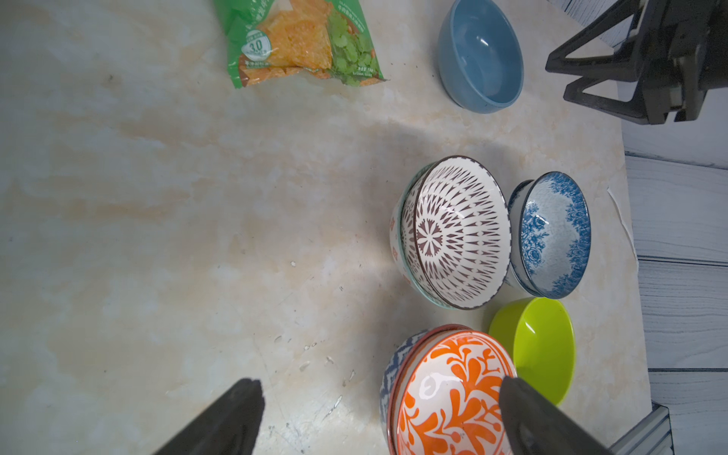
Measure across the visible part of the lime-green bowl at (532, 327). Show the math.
Actual span: about 10.8 cm
Opposite edges: (513, 302), (570, 383)
Apparent span = sqrt((570 - 513)^2 + (383 - 302)^2) = 99 px
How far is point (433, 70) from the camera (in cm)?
29.6
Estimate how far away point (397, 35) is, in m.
0.274
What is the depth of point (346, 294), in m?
0.222
